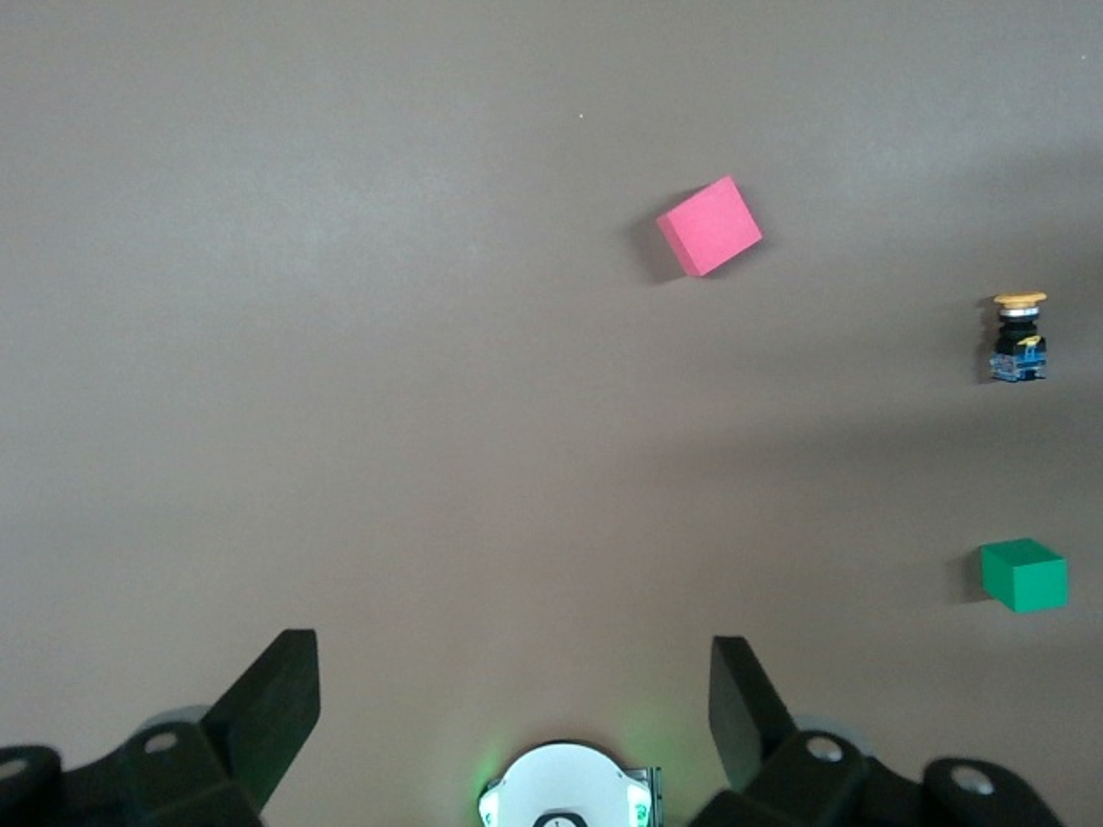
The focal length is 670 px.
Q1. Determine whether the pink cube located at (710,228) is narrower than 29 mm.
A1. no

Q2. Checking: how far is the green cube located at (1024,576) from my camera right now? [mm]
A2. about 623 mm

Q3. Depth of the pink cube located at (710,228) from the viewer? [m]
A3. about 0.546 m

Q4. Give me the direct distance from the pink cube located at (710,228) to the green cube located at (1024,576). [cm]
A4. about 44.4 cm

